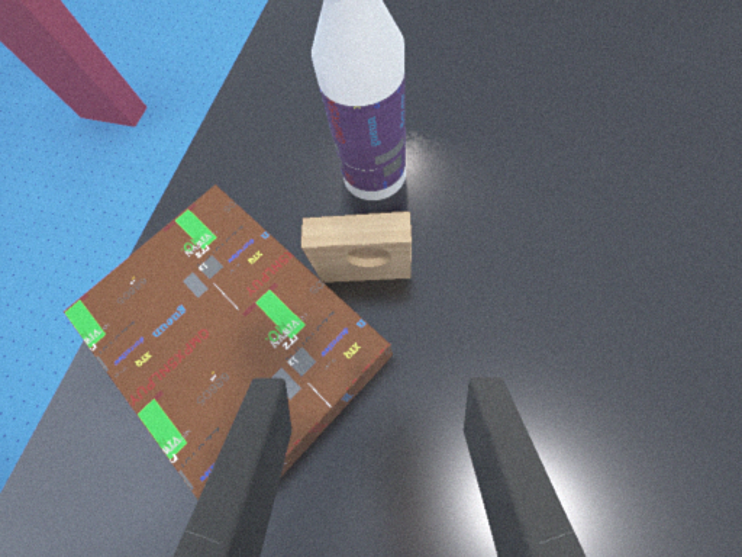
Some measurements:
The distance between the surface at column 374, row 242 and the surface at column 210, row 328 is 14.4 centimetres.
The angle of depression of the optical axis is 68°.
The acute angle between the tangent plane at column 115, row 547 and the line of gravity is 90°.
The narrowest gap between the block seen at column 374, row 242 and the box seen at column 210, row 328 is 0.5 centimetres.
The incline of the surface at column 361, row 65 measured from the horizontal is 64°.
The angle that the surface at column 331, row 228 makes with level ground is 0°.
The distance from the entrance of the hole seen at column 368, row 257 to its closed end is 0.7 centimetres.
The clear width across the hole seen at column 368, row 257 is 3.6 centimetres.
